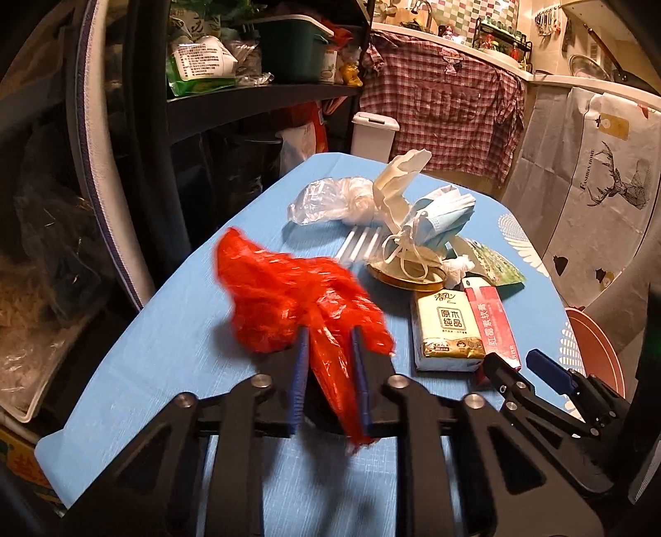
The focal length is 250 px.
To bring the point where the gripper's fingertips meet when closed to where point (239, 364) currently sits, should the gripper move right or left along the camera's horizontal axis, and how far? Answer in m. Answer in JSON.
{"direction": "left", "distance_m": 0.064}

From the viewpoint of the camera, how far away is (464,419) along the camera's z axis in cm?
5.8

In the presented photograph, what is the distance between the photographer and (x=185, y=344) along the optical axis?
16.5 cm

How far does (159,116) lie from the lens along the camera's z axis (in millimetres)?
139

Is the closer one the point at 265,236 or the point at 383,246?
the point at 383,246

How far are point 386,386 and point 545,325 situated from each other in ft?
0.933

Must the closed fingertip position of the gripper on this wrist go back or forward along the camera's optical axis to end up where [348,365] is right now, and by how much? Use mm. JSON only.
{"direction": "back", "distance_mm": 30}

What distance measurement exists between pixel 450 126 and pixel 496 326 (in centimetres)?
115.2

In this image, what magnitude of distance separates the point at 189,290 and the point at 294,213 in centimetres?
12.8

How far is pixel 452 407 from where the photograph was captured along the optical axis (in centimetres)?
6.7

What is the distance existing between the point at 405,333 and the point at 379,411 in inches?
5.65

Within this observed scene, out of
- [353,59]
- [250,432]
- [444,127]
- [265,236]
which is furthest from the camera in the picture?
[444,127]

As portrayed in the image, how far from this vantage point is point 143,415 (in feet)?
0.379

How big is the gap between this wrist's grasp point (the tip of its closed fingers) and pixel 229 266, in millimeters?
67

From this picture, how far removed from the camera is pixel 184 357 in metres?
0.156

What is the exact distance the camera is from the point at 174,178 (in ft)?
0.610

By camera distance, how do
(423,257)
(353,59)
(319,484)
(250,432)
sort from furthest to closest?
(353,59) > (423,257) > (319,484) > (250,432)

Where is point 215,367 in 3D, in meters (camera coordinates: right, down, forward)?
(-0.082, 0.069, 0.157)

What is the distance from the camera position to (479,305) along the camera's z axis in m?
0.202

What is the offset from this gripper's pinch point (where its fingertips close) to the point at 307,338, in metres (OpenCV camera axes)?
(-0.010, -0.004, -0.023)

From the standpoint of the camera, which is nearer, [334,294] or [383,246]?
[334,294]

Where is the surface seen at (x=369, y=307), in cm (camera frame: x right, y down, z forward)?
(2.0, 2.0, 13.2)

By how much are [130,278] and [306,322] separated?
0.565ft

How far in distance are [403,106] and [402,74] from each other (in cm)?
16.1

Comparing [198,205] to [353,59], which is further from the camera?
[353,59]

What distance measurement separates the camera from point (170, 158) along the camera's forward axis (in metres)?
0.171

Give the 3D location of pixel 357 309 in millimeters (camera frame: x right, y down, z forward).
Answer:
(13, 20, 126)
